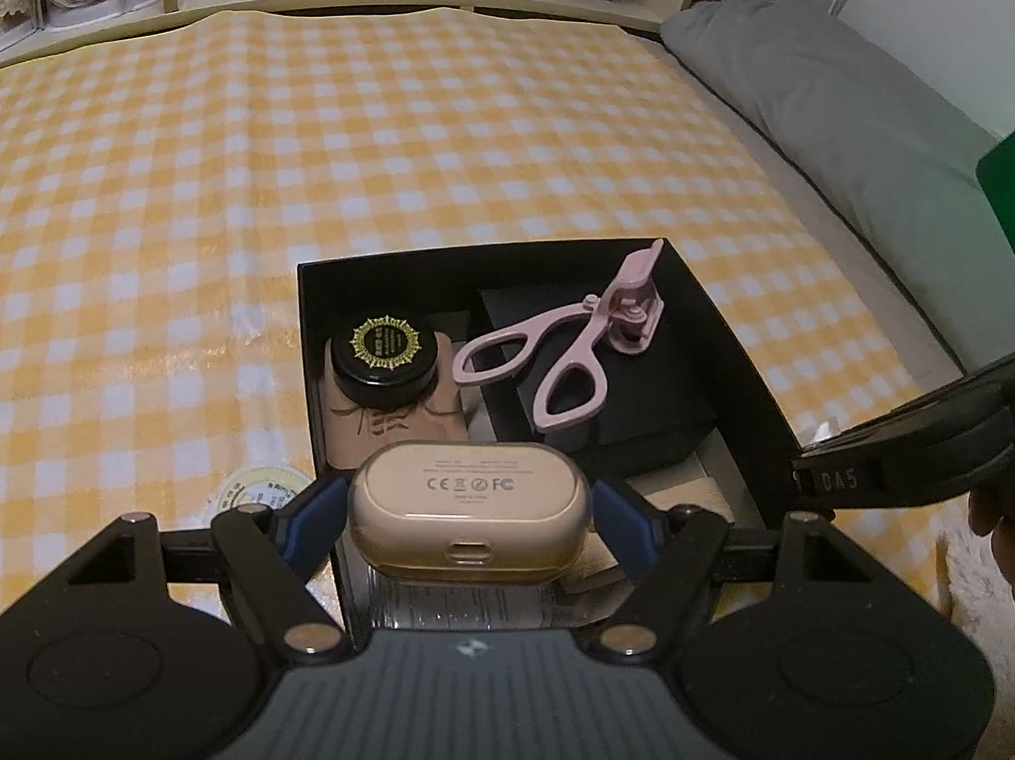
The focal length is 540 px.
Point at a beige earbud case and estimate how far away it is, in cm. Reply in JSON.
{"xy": [468, 506], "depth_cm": 14.2}
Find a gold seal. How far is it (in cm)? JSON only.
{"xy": [386, 363], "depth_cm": 23.6}
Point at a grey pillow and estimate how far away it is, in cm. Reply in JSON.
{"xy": [830, 101], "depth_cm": 47.8}
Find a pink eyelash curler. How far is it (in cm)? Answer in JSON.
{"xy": [587, 342], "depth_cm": 23.0}
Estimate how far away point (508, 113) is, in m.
0.44
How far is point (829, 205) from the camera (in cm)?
50.6
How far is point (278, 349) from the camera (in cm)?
27.5
